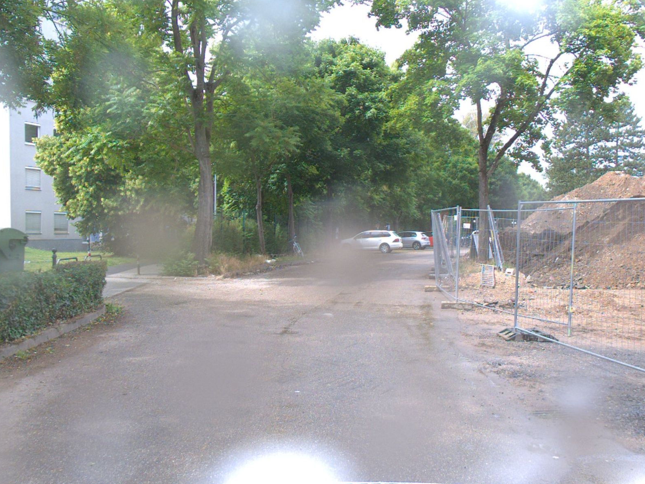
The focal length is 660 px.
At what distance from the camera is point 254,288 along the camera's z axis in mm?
17442

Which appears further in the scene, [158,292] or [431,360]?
[158,292]

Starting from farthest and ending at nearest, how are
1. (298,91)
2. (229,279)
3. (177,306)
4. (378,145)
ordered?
(378,145)
(298,91)
(229,279)
(177,306)

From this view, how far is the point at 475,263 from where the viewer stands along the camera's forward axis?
21247 mm

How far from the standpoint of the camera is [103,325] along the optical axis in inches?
422

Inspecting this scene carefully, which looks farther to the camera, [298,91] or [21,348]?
[298,91]

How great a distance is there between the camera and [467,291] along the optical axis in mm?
16178

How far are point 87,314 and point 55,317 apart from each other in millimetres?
1146

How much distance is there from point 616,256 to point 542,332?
9.82 metres

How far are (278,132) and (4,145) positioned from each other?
112ft

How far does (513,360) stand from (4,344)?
619cm

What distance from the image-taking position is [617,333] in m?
10.2

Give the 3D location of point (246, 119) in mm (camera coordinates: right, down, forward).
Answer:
(-2774, -4277, 24210)

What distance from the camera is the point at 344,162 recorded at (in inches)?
1312

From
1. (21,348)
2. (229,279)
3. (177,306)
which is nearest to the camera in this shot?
(21,348)

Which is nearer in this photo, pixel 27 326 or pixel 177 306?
pixel 27 326

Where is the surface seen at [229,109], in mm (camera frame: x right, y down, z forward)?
(-3364, -4555, 23883)

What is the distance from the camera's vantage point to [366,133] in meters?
31.8

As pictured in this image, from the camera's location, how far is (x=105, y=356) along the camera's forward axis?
26.6 feet

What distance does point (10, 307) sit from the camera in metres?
8.04

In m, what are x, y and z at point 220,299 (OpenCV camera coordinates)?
(-2.28, 1.23, 14.91)

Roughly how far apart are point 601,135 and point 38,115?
75.0 meters

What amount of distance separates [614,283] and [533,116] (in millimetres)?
5844
